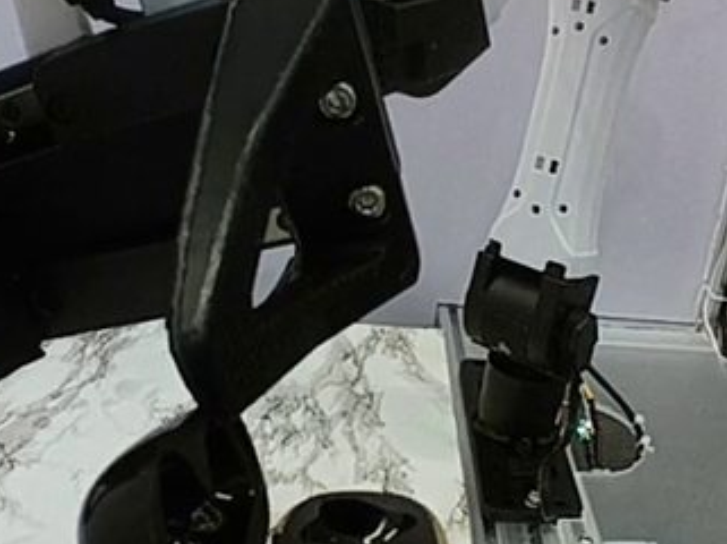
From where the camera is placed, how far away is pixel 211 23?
143mm

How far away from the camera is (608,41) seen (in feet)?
1.424

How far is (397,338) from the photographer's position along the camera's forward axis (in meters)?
0.689

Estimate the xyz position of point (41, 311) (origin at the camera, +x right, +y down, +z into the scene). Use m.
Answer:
(-0.081, 0.010, 0.181)

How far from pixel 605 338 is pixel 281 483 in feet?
1.228

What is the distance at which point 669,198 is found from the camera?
71.0 centimetres

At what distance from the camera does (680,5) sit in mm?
635

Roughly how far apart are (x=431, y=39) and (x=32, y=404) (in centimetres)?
43.8

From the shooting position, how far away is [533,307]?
18.92 inches

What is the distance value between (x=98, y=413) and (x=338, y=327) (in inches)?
18.28

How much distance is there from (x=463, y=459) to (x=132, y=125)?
43.0cm

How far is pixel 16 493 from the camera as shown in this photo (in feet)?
1.491

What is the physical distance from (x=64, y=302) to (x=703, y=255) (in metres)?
0.696

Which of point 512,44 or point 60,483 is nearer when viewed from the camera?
point 60,483

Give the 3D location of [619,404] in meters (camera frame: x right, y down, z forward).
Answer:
(0.213, 0.110, 0.606)

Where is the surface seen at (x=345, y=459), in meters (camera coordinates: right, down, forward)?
(-0.012, 0.131, 0.525)

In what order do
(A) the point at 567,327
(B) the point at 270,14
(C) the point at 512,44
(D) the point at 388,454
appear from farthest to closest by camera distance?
(C) the point at 512,44
(D) the point at 388,454
(A) the point at 567,327
(B) the point at 270,14

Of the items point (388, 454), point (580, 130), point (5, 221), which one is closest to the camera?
point (5, 221)

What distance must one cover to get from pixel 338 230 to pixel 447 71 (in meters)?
0.145

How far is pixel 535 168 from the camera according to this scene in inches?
18.46

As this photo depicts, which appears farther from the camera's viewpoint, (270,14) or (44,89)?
(44,89)

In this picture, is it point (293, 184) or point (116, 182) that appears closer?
point (293, 184)

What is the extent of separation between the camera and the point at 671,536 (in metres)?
0.467
